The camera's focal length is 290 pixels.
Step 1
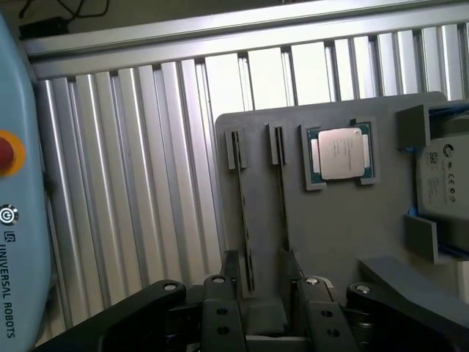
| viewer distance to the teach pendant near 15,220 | 23.2 cm |
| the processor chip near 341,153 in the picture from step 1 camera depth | 24.4 cm |
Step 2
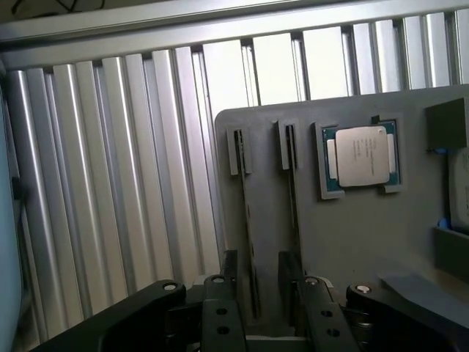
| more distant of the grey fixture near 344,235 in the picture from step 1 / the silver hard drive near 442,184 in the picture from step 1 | the grey fixture |
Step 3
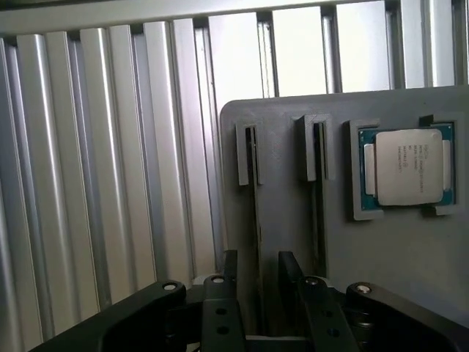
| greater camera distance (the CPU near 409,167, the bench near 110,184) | the bench |
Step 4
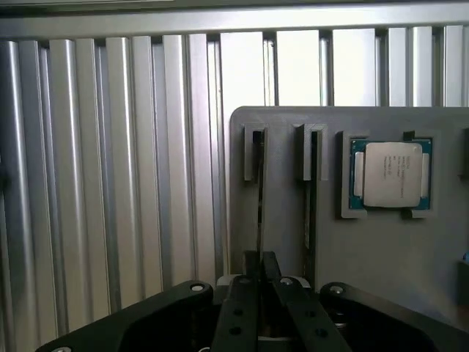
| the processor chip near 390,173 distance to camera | 18.3 cm |
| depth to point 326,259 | 20.0 cm |
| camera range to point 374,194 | 18.4 cm |
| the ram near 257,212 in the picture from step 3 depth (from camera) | 16.0 cm |
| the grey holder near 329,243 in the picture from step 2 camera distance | 22.5 cm |
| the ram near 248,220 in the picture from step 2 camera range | 22.1 cm |
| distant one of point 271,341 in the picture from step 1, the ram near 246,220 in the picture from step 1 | the ram near 246,220 in the picture from step 1 |
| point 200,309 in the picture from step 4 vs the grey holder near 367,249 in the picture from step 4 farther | the grey holder near 367,249 in the picture from step 4 |
